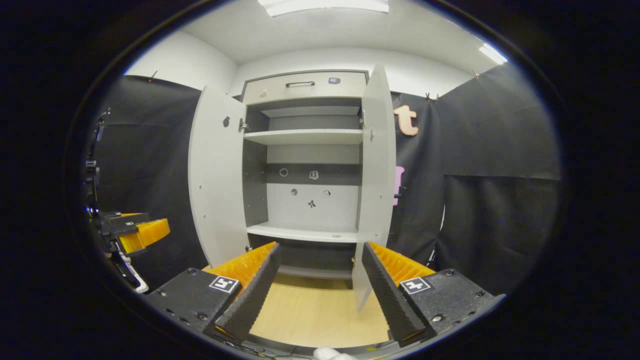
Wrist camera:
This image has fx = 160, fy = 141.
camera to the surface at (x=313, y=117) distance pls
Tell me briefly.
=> The depth is 0.819 m.
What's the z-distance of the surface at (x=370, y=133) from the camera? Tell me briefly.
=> I'd estimate 0.432 m.
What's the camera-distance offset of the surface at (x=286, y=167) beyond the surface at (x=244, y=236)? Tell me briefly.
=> Close to 0.307 m.
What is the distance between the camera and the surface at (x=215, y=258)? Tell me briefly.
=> 0.377 m.
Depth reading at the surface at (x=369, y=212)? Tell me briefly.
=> 0.440 m or so.
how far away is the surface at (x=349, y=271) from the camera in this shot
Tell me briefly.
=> About 0.671 m from the camera.
